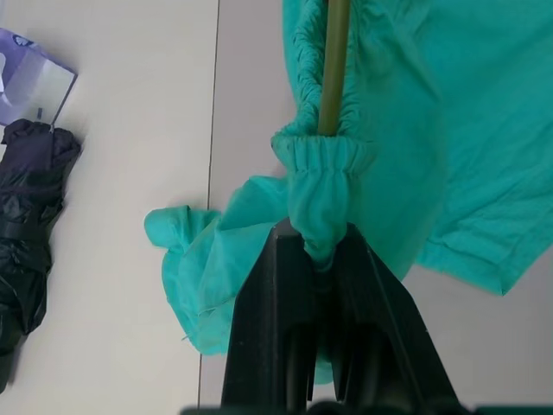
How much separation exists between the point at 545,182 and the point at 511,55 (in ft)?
0.298

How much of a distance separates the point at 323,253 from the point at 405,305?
18mm

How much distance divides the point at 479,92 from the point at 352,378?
238 mm

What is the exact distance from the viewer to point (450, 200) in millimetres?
225

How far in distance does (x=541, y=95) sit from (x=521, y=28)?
0.158 ft

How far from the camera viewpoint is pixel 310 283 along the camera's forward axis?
6.3cm

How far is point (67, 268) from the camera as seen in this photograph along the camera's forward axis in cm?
38.2

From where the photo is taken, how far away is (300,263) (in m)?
0.065

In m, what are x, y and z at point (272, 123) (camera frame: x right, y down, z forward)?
(-0.001, -0.075, 0.302)

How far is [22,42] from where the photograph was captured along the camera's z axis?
0.406 meters

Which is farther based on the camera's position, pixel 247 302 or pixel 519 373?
pixel 519 373

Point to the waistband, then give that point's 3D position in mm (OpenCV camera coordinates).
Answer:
[321,156], at (9, -10, 65)

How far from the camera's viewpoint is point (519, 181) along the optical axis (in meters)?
0.215

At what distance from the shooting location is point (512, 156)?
220 mm

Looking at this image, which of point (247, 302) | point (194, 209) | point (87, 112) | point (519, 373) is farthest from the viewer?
point (87, 112)

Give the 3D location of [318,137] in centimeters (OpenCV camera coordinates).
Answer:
(0.8, -1.3, 6.4)

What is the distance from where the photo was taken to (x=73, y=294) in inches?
14.65

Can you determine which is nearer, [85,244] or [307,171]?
[307,171]
